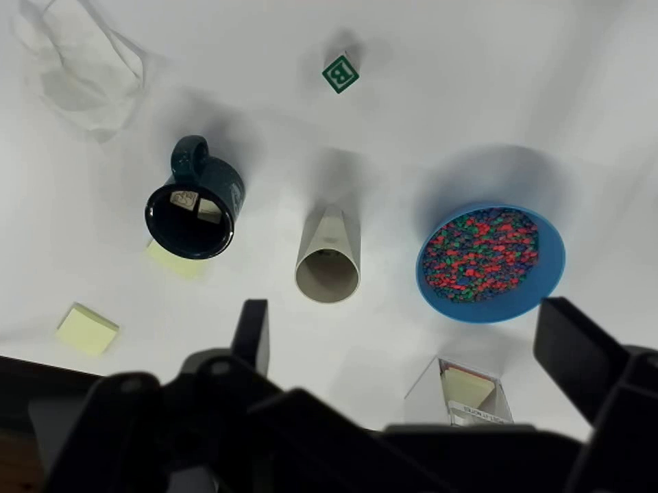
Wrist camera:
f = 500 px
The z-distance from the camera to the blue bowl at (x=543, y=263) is 25 in.
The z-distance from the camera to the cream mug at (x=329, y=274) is 26 in.
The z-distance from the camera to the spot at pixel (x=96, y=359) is 34 in.
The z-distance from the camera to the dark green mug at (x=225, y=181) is 23 in.
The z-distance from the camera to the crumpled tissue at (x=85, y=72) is 23 in.
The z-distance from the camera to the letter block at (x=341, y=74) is 21 in.
